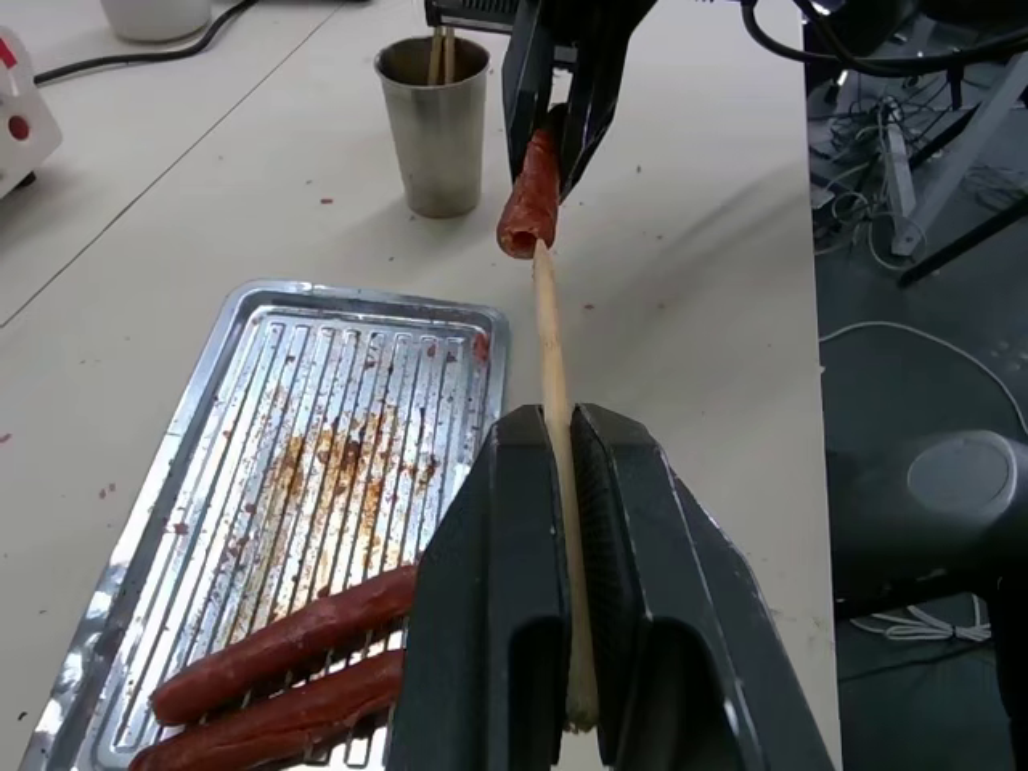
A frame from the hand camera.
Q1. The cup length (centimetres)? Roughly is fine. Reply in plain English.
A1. It measures roughly 10 centimetres.

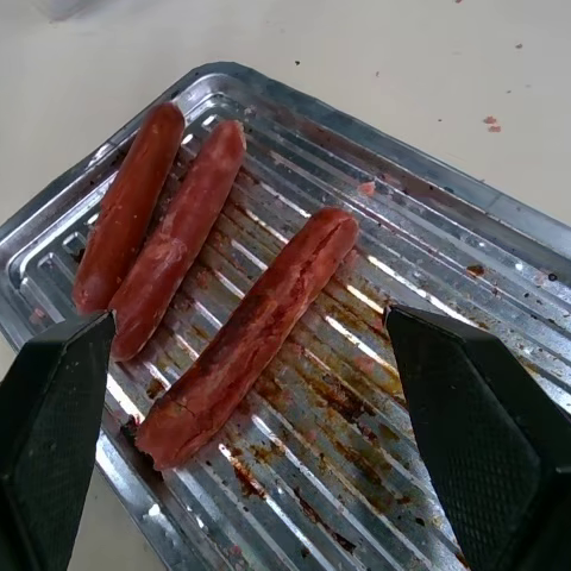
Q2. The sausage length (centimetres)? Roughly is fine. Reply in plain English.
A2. It measures roughly 9 centimetres.

